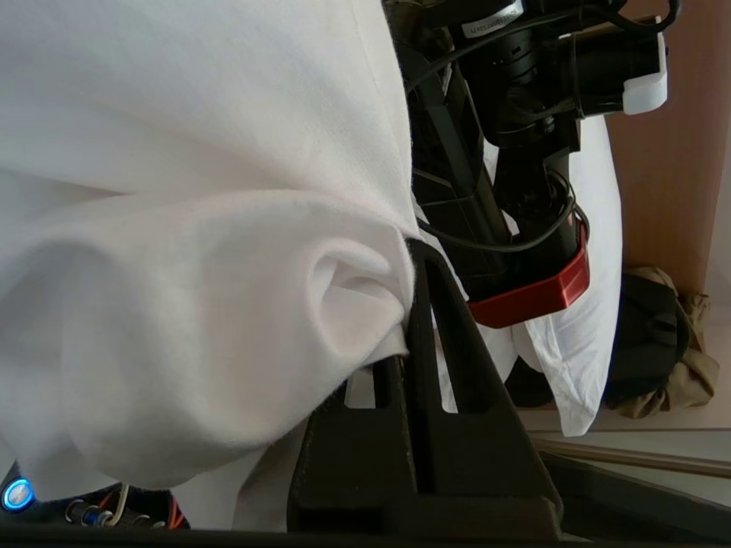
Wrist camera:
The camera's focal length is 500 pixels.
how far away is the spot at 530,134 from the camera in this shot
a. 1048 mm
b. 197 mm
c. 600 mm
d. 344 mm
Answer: d
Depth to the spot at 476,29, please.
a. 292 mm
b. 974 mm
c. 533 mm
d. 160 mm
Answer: a
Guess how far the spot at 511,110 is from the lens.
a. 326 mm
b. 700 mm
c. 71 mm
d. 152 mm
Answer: a
